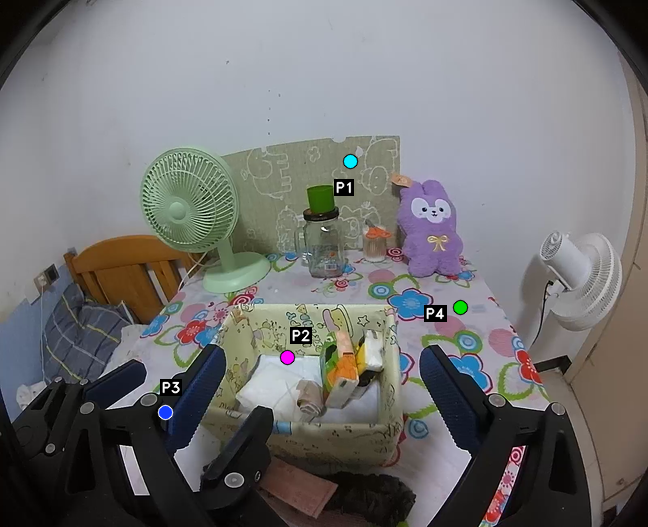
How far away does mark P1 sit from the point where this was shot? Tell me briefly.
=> Looks like 537 mm.
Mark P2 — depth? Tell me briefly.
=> Roughly 332 mm from the viewpoint.
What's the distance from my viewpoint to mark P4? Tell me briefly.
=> Maybe 396 mm.
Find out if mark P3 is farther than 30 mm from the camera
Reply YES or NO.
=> YES
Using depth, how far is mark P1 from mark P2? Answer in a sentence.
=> It's about 447 mm.
